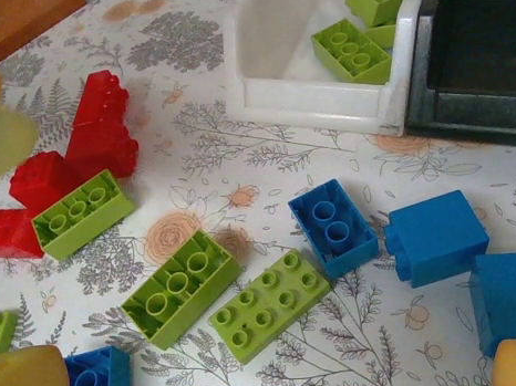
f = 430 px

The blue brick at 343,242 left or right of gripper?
right
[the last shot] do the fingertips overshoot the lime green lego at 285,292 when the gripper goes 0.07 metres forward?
nope
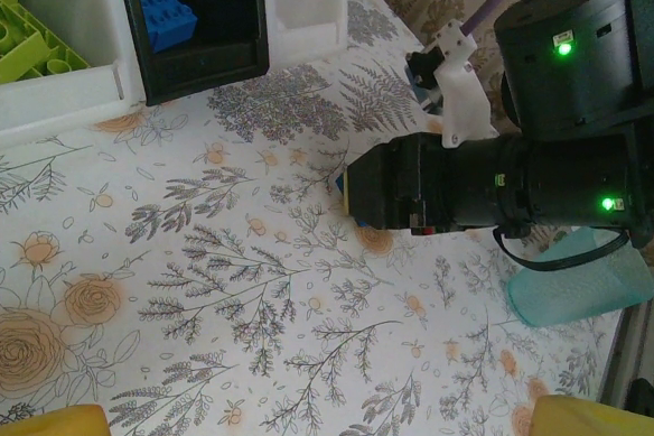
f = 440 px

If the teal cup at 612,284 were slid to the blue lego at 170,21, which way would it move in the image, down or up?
up
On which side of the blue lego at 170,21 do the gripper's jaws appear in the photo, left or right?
right
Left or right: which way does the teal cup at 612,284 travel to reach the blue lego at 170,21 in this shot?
left
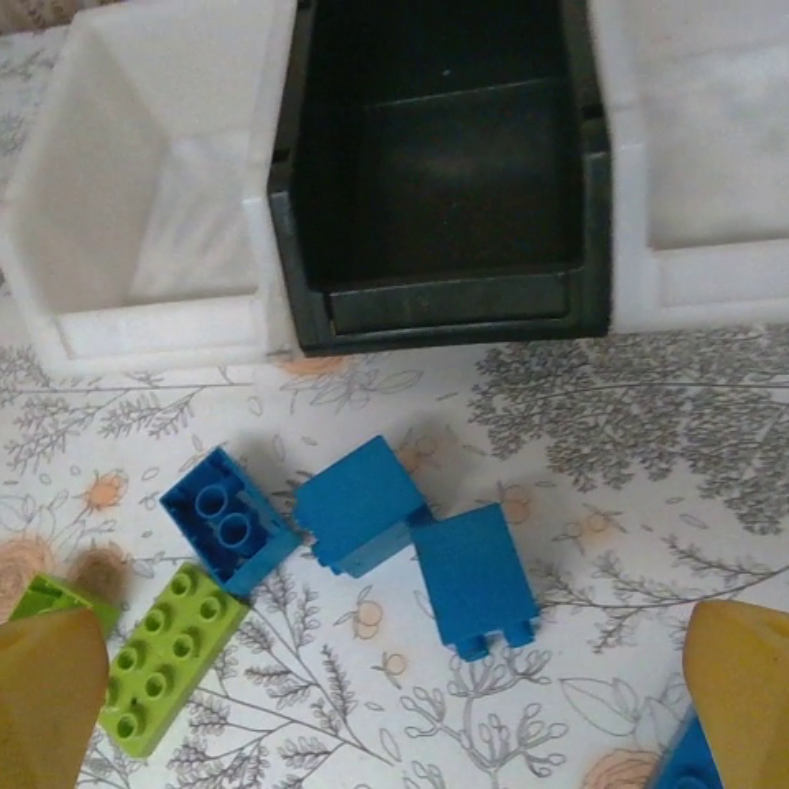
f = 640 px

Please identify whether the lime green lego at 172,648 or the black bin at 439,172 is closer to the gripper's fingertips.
the lime green lego
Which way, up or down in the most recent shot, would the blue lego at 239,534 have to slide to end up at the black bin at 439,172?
up
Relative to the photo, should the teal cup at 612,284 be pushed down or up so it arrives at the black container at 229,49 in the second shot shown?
up
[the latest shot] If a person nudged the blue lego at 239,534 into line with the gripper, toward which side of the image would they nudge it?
right
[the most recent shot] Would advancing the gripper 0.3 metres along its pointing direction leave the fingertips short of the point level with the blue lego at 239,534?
nope
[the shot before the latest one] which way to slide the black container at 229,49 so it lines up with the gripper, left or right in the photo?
right
